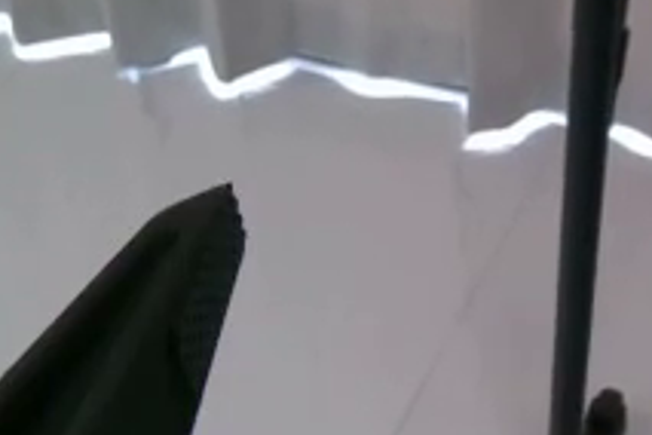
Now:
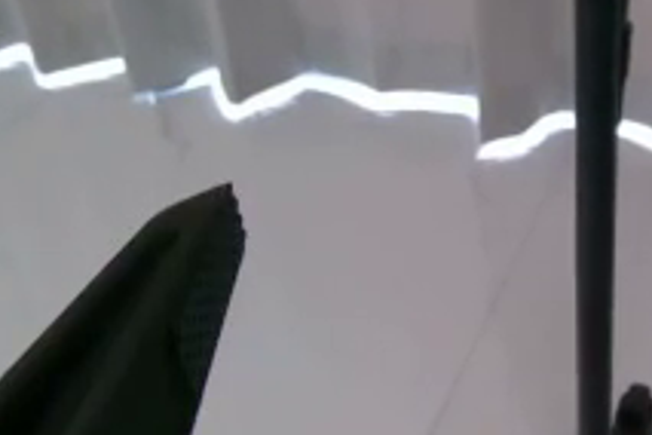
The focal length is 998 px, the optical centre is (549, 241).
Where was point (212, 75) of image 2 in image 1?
[200, 53]
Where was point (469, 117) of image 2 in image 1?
[458, 109]
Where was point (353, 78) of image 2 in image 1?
[345, 63]
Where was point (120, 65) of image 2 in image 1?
[106, 40]
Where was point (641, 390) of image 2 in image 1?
[612, 395]
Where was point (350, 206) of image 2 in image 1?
[330, 194]
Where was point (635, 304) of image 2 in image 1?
[610, 309]
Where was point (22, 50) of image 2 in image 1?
[2, 19]
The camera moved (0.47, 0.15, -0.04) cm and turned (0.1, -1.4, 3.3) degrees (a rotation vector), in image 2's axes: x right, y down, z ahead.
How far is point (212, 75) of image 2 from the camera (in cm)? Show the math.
Same point in image 1: (200, 53)
Lens distortion: small
Corrected for the turn = (200, 53) rotated by (-0.1, 1.4, -3.3) degrees = (217, 76)
Disparity in x = 217 - 212 = 5 px, too small to triangulate
Estimated depth ~ 145.4 cm
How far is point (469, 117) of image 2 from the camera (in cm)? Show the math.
Same point in image 1: (458, 109)
Lens distortion: small
Corrected for the turn = (458, 109) rotated by (-0.1, 1.4, -3.3) degrees = (475, 116)
Disparity in x = 475 - 469 = 6 px, too small to triangulate
Estimated depth ~ 139.5 cm
